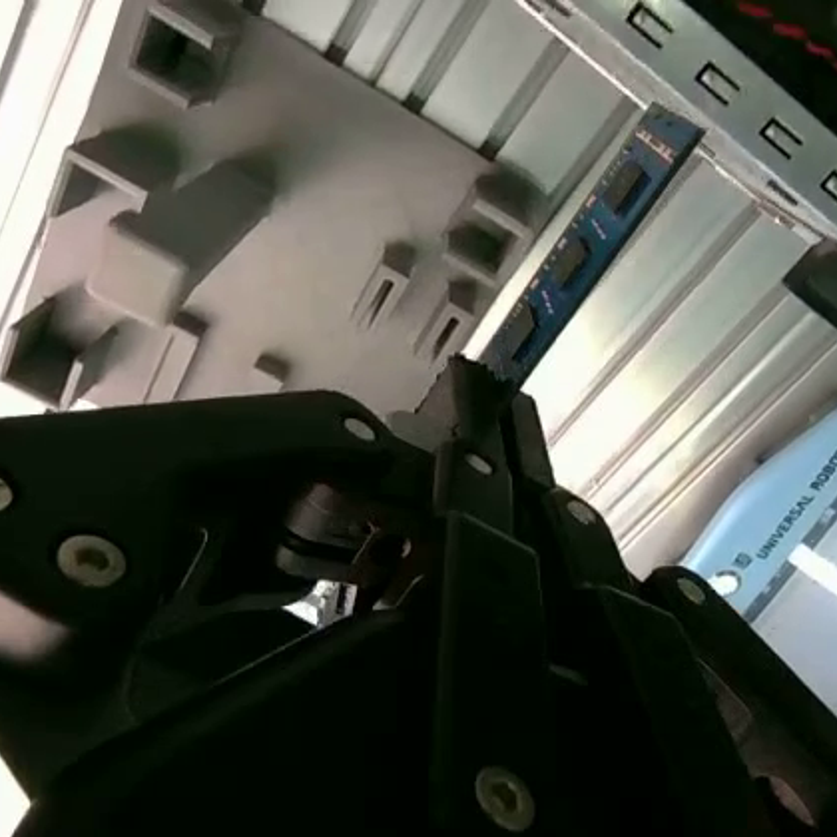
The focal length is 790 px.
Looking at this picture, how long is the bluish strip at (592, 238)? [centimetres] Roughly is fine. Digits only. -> 6
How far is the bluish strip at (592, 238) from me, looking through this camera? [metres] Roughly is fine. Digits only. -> 0.15
